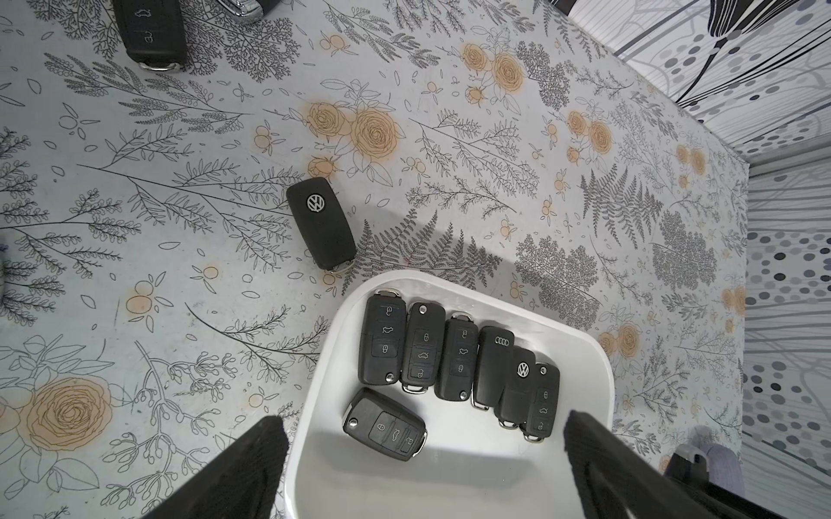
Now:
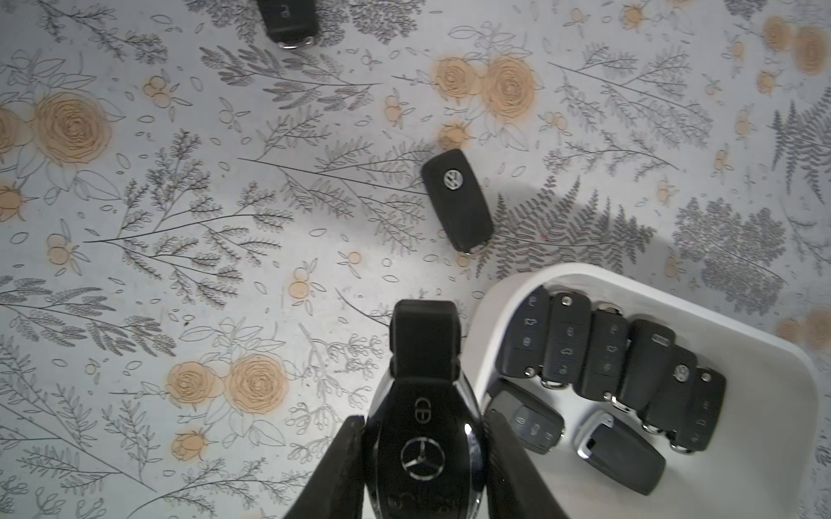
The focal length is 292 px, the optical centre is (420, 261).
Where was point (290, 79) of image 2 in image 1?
[152, 97]
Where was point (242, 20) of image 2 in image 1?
[101, 36]
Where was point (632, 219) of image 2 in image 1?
[482, 249]
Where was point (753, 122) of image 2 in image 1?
[567, 182]
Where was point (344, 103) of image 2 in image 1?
[211, 126]
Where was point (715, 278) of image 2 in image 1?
[550, 300]
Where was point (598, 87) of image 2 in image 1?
[450, 142]
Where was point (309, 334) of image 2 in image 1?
[147, 353]
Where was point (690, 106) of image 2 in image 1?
[522, 165]
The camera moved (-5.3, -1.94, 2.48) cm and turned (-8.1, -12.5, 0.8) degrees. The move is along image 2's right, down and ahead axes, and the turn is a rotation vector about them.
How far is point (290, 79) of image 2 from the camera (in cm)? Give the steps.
Match in image 1: (152, 97)
Lens distortion: small, but non-square pixels can throw off triangulation
Estimated depth ≈ 19.3 cm
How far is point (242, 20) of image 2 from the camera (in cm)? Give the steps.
Match in image 1: (101, 36)
Lens distortion: small, but non-square pixels can throw off triangulation
Estimated depth ≈ 18.6 cm
